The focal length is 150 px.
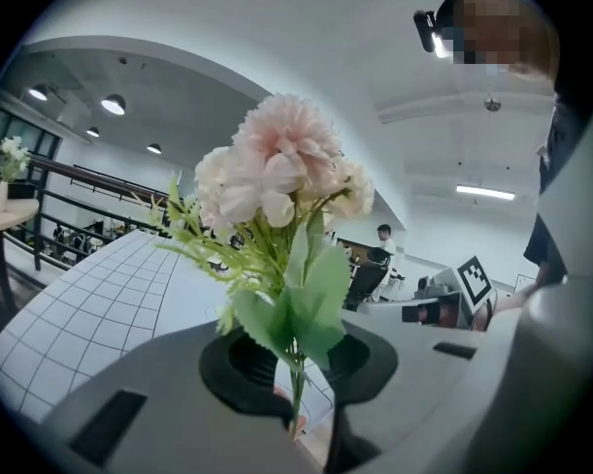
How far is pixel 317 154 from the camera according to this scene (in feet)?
0.266

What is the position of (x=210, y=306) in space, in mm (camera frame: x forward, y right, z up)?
(374, -255, -207)

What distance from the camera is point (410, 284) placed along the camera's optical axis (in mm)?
3375

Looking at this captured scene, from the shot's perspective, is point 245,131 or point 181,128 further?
point 181,128

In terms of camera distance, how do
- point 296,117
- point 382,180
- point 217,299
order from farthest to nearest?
point 382,180, point 217,299, point 296,117

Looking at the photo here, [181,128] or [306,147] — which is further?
[181,128]

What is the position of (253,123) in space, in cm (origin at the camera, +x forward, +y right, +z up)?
(7.6, -2.7, 7.1)

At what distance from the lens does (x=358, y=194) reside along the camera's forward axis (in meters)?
0.097

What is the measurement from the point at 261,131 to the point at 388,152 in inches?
128.90

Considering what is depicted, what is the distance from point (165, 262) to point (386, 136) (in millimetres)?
3417

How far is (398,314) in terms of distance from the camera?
134 mm

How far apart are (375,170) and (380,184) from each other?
0.354 meters

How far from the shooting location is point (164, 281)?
37.2 centimetres

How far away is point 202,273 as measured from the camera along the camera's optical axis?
0.545 meters

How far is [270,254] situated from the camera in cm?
10.1

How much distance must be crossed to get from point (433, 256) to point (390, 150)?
2.918m

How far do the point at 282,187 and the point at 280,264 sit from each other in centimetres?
5.1

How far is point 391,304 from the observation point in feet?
0.458

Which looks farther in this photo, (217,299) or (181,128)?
(181,128)

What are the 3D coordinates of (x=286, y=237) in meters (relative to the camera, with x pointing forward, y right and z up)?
(0.098, -0.007, 0.000)

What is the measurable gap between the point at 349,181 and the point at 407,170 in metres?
4.139

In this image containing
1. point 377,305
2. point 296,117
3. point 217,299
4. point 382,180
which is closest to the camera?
point 296,117

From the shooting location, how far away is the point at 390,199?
2.766 m
